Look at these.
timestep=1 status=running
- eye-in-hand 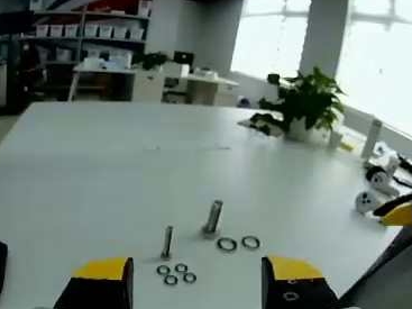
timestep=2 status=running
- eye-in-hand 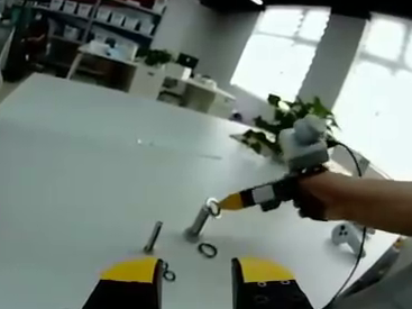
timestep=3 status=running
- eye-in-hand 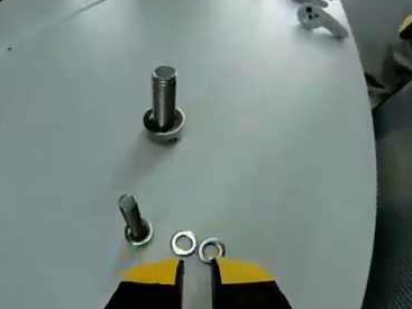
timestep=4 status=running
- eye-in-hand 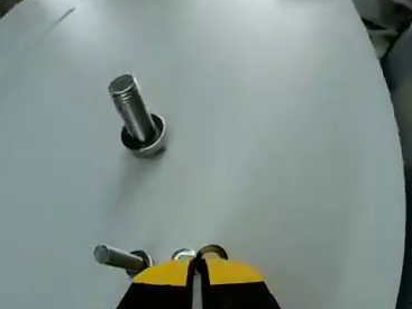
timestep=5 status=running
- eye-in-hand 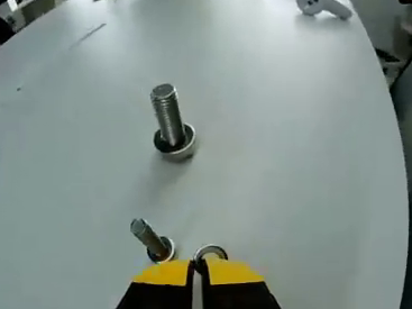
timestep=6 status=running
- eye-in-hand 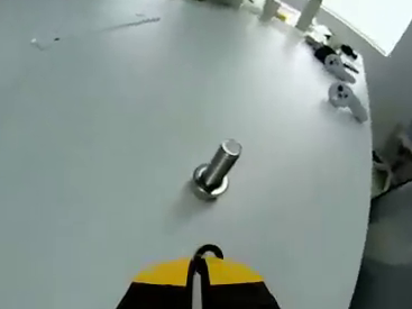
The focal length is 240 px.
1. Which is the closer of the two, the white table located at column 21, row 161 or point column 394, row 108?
Looks like the white table located at column 21, row 161.
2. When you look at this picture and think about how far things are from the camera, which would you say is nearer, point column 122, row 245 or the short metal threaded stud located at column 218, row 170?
Point column 122, row 245, it seems.
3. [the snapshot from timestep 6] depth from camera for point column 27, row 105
229 millimetres or so.
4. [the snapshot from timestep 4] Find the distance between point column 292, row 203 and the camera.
162 millimetres.
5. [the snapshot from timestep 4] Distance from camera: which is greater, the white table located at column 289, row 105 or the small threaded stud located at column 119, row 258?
That would be the white table.
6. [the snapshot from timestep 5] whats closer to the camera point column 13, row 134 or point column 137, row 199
Point column 137, row 199 is in front.
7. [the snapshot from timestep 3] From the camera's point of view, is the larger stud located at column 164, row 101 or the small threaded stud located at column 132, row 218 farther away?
That would be the larger stud.
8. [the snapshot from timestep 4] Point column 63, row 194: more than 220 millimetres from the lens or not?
no
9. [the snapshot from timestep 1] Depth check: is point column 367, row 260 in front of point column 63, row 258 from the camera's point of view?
no
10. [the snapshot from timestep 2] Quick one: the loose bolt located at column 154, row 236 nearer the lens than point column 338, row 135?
yes
